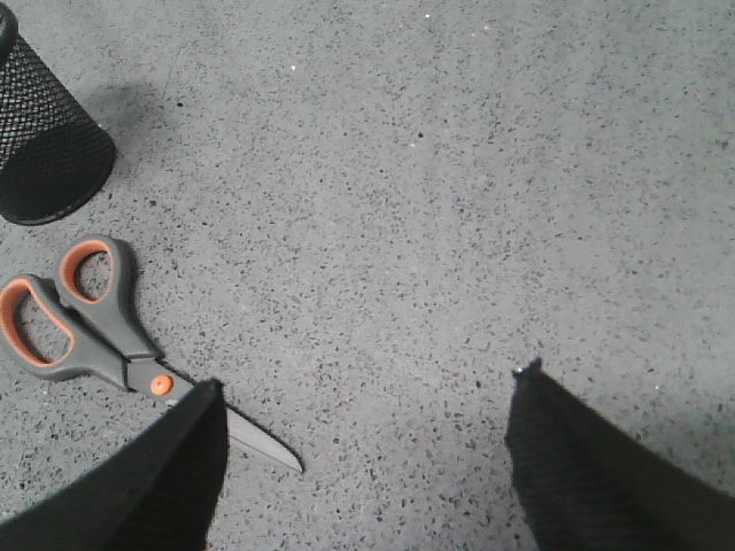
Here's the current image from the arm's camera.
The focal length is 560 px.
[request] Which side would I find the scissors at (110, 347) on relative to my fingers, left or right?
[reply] left
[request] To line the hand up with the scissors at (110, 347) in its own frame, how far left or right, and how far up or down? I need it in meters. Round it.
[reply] left by 0.13; down by 0.07
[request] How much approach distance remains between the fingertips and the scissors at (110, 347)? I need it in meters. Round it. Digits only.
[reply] 0.16
